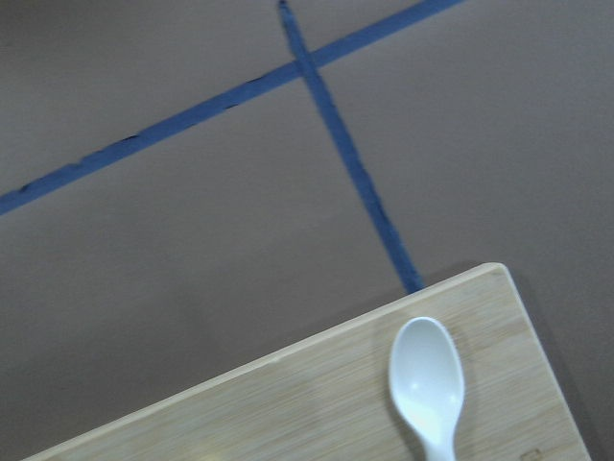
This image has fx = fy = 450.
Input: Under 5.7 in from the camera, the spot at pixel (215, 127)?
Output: No
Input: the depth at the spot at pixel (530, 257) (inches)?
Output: Approximately 9.4 in
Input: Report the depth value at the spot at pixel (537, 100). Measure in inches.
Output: Approximately 9.7 in
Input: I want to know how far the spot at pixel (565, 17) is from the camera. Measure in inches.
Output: Approximately 9.9 in
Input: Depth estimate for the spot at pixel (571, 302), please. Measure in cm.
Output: Approximately 23.5 cm
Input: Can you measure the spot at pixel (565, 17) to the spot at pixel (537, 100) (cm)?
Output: Approximately 5.2 cm
